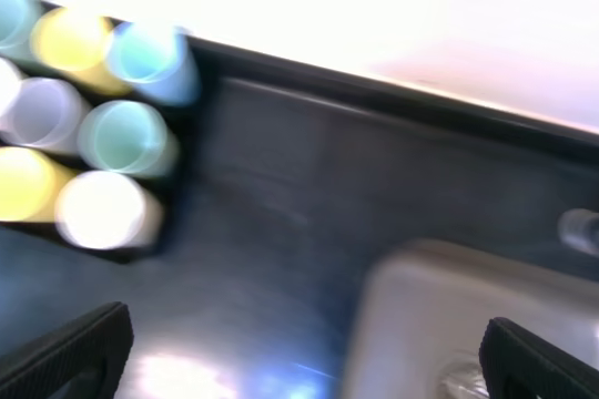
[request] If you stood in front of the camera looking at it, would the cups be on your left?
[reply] no
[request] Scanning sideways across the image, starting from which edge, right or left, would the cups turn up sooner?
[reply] left
